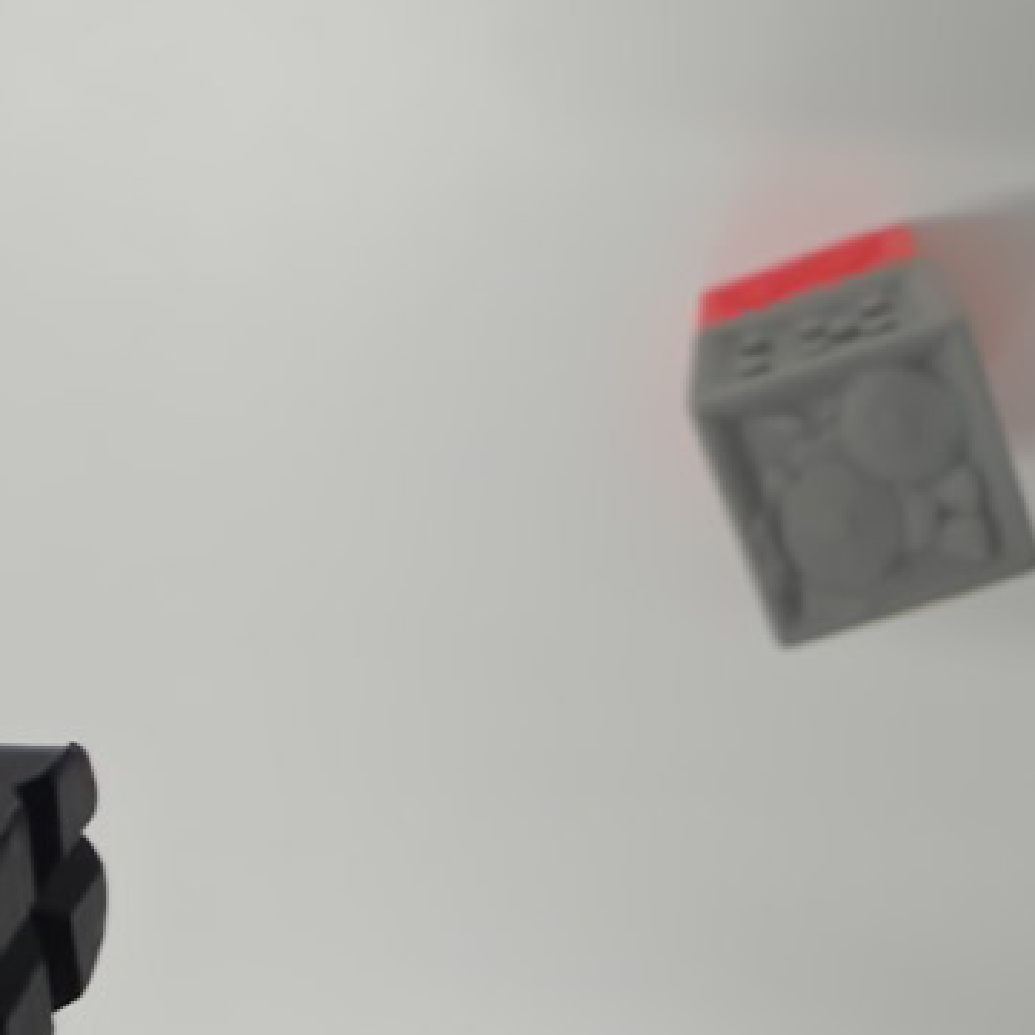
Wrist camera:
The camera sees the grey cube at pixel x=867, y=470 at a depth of 27.5 centimetres.
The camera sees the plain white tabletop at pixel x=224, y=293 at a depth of 37.8 centimetres.
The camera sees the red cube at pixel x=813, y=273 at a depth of 35.1 centimetres.
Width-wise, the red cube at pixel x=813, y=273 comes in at 5.2 centimetres.
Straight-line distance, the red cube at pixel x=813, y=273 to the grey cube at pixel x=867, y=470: 8.8 centimetres.
